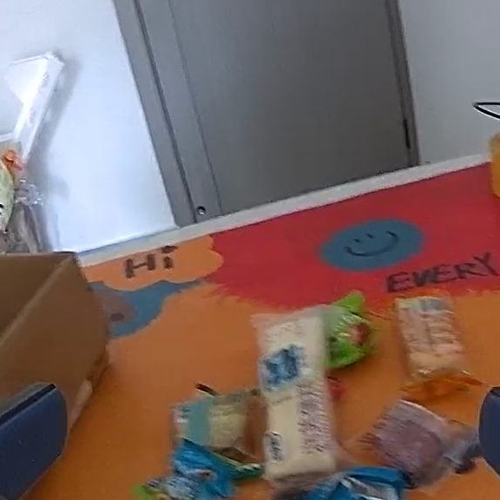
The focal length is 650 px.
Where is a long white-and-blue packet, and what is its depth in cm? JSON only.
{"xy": [295, 400], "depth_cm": 37.1}
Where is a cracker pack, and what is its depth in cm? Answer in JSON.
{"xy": [431, 344], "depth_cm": 41.3}
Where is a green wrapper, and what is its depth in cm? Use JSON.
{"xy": [351, 335], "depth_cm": 44.5}
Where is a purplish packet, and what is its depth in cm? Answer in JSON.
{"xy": [412, 435], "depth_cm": 34.7}
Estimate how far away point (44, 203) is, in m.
2.114
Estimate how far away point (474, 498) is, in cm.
32.2
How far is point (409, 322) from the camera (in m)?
0.438
